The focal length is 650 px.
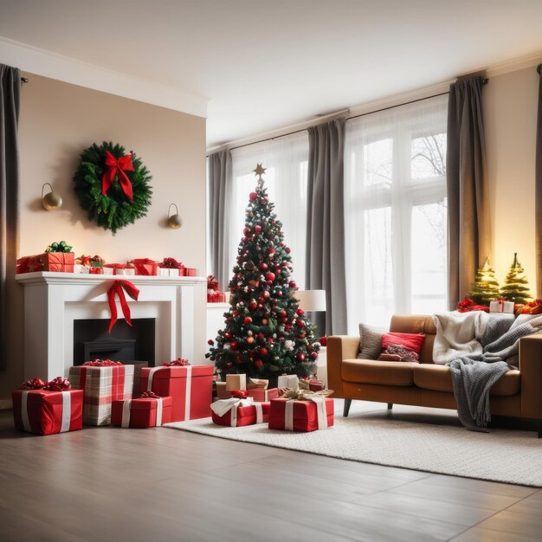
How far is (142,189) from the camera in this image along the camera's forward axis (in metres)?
6.33

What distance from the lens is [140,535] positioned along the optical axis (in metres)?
2.27

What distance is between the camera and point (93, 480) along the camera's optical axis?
305cm

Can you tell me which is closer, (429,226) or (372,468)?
(372,468)

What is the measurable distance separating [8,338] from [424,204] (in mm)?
4234

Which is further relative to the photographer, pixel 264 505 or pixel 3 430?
pixel 3 430

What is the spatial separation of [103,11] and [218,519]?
13.1ft

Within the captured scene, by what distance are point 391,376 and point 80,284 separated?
2626 millimetres

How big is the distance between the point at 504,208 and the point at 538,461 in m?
3.27

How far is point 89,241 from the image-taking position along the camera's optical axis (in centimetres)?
600

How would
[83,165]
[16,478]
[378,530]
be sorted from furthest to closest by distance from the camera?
[83,165]
[16,478]
[378,530]

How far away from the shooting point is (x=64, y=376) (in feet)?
17.5

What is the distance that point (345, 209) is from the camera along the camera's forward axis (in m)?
7.47

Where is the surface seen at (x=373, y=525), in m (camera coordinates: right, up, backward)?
(0.37, -0.92, -2.37)

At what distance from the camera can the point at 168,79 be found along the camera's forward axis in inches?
255

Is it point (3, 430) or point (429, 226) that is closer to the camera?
point (3, 430)

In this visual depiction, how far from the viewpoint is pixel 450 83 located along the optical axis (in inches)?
259

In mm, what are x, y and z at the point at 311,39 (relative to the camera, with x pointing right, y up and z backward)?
(342, 1967, -5535)

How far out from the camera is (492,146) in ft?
20.6

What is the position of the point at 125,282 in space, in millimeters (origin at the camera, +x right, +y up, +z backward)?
(-1260, -102, -5660)

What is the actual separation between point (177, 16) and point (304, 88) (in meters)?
2.06

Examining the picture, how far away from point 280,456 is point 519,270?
10.6 feet

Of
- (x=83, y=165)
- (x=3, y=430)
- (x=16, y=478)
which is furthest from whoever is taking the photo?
(x=83, y=165)
